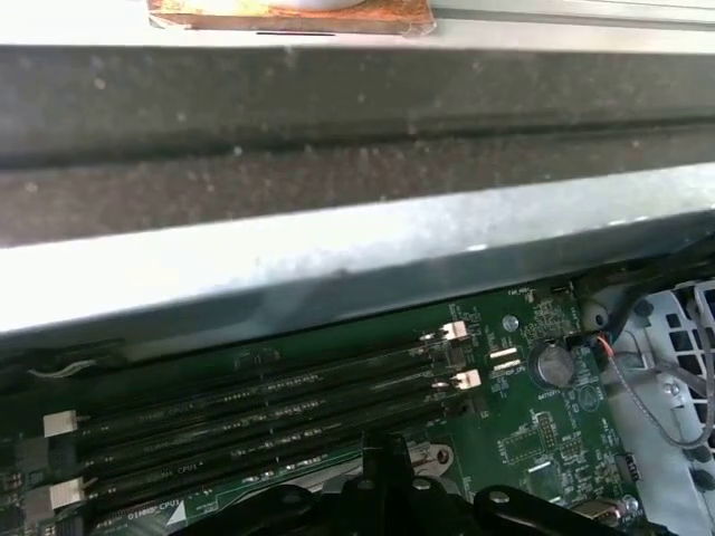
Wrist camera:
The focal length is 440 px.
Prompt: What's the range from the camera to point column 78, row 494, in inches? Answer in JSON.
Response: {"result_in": 5.1}

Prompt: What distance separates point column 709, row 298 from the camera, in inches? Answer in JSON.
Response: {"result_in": 8.9}

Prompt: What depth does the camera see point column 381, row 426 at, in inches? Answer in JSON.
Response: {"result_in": 7.0}

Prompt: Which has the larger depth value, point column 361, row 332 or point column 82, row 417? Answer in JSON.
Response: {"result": "point column 361, row 332"}

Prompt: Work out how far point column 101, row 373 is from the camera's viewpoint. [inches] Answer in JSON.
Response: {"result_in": 6.1}

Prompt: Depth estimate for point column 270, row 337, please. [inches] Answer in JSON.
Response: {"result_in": 7.0}

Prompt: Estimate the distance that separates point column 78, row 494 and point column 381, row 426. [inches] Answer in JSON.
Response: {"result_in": 4.1}

